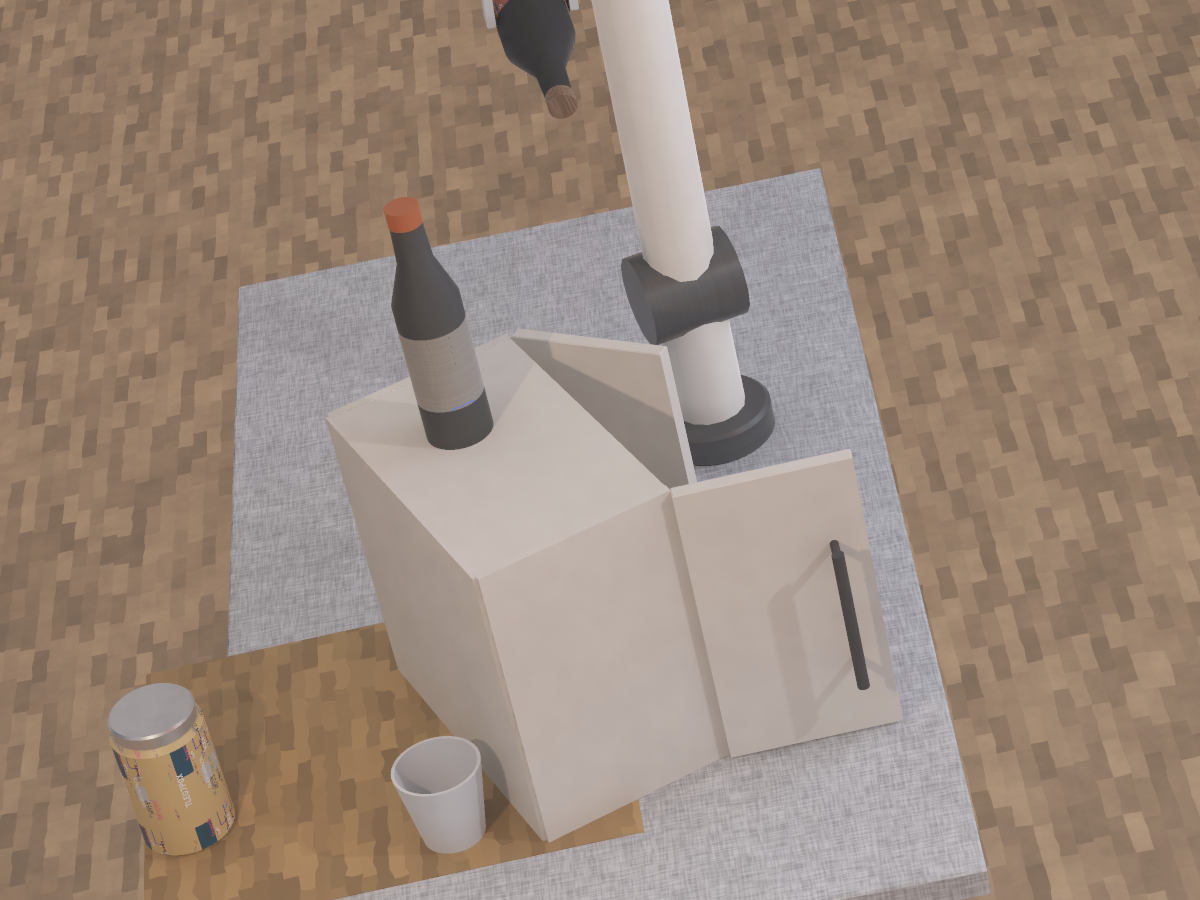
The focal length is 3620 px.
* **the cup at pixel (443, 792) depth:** 10.2 ft.
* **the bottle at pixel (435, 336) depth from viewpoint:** 10.1 ft.
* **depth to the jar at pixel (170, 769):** 10.4 ft.
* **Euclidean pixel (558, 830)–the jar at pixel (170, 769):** 1.1 ft.
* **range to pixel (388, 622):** 11.0 ft.
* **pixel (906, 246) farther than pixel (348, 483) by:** 7.3 ft.
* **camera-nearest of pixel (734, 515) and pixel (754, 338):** Pixel (734, 515).
